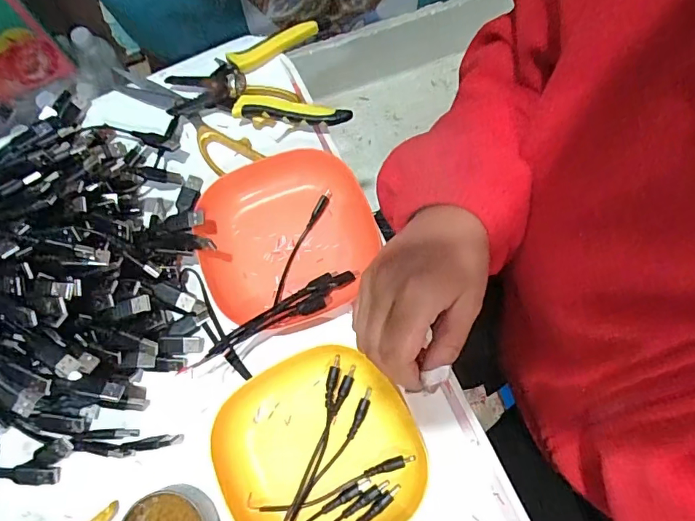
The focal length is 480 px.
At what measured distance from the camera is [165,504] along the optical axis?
35.5 centimetres

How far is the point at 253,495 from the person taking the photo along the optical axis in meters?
0.358

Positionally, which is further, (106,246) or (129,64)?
(129,64)

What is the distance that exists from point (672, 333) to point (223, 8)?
2.283ft

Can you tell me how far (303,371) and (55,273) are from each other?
0.628 ft

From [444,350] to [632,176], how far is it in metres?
0.139

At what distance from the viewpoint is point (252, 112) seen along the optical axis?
1.395ft

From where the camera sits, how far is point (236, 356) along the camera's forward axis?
38.6 cm

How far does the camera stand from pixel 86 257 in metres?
0.346

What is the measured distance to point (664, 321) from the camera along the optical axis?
0.776 ft

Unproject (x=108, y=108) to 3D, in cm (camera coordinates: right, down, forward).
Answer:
(-22.0, -14.0, 44.4)

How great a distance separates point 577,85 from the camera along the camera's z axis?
0.277 metres

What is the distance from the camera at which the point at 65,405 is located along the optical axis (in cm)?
36.6

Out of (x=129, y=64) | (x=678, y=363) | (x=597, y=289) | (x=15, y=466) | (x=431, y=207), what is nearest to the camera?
(x=678, y=363)

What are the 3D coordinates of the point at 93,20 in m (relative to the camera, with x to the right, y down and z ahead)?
(-0.424, -0.401, 0.804)

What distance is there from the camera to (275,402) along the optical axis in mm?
375

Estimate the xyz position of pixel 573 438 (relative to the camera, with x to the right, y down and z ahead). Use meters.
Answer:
(0.157, 0.124, 0.335)

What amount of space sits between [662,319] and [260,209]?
11.65 inches

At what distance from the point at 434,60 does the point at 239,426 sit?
2.824 feet

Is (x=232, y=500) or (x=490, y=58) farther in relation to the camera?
(x=490, y=58)

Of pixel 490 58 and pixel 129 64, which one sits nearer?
pixel 490 58

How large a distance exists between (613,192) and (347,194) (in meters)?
0.210

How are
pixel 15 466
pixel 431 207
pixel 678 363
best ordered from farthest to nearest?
1. pixel 15 466
2. pixel 431 207
3. pixel 678 363
